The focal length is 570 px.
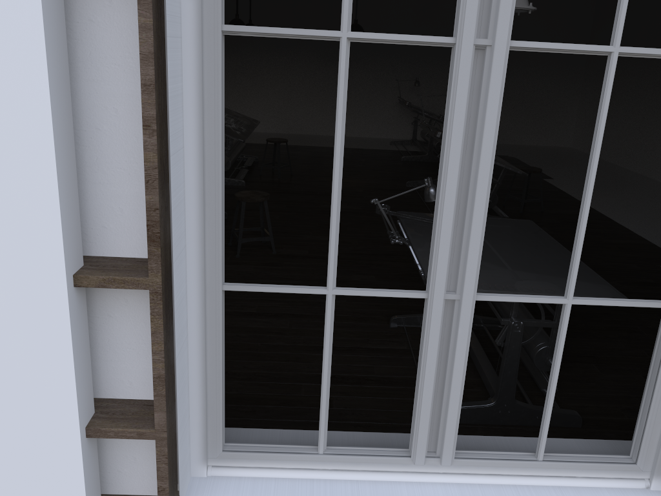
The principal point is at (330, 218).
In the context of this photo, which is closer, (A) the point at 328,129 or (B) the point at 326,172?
(B) the point at 326,172

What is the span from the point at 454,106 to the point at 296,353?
245 cm

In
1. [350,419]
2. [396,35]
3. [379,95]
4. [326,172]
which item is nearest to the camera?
[396,35]

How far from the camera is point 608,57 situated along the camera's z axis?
1377 mm

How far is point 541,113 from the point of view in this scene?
12.4 m

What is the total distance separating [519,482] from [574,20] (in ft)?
39.9

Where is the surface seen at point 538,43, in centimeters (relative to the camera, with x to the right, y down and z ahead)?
(49, -41, 135)

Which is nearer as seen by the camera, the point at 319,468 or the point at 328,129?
the point at 319,468

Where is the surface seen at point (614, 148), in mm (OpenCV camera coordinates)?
(5368, -1319, 10792)

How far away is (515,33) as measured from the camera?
11932 millimetres

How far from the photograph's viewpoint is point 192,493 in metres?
1.57

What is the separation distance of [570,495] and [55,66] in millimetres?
1750

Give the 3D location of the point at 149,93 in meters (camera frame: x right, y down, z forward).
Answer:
(-0.39, -0.27, 1.24)

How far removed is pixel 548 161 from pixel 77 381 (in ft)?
34.6

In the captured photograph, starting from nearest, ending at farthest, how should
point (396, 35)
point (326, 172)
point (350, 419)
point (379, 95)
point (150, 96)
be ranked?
point (150, 96) → point (396, 35) → point (350, 419) → point (326, 172) → point (379, 95)

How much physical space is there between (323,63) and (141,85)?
11.2 meters

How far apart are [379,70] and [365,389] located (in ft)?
32.3

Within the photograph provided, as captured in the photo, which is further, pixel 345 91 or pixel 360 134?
pixel 360 134

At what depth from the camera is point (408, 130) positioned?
12459mm

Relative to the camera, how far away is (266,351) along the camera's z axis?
3.51m

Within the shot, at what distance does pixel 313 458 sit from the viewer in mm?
1651

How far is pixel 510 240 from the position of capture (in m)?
3.36

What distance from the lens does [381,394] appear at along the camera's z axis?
123 inches
